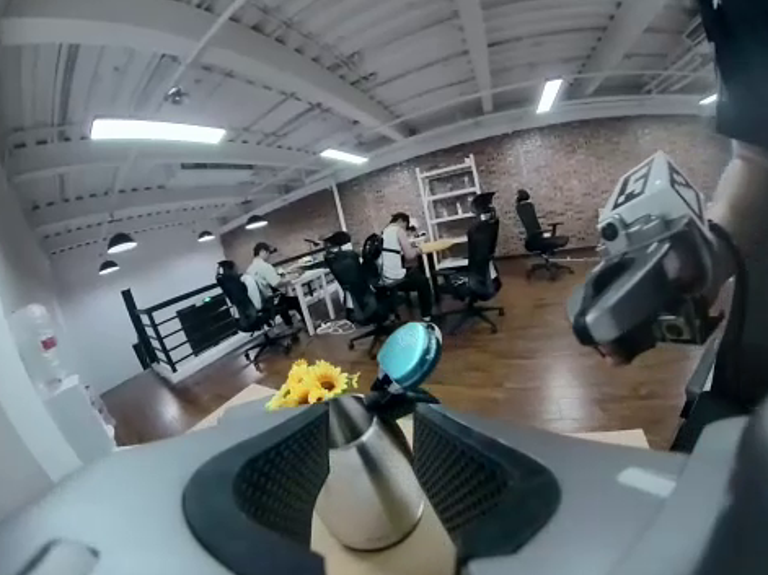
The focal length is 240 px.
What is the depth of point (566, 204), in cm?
350.7
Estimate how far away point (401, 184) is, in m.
4.72
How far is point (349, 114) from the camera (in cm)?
271.7
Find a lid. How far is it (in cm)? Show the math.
Pixel: (408, 355)
Edges: (389, 375), (436, 329)
Size in the image = sqrt((436 - 389)**2 + (375 - 329)**2) = 66 px
Physical size ~ 7.2 cm
Distance from the camera = focal length * physical size / size in the image = 240 * 7.2 / 66 = 26.2 cm
